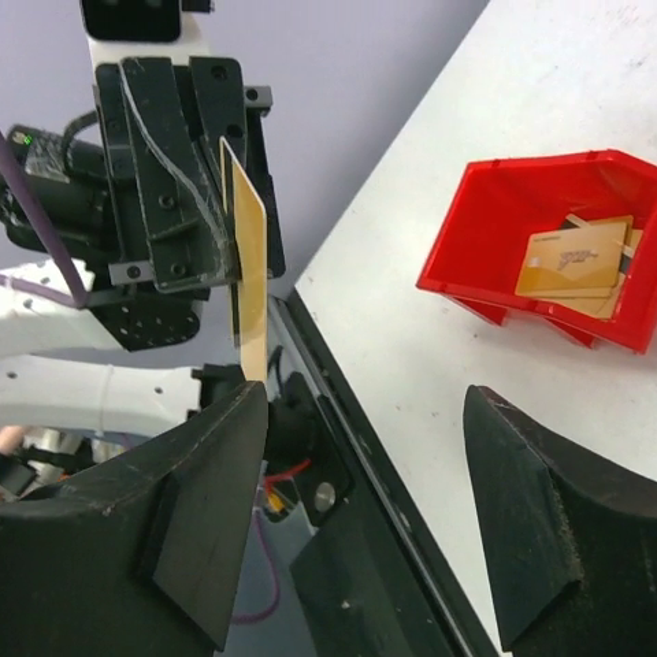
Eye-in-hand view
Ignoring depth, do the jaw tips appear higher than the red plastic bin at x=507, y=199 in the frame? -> no
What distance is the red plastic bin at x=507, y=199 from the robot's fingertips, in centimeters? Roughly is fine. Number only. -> 36
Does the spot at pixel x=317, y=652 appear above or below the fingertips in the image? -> below
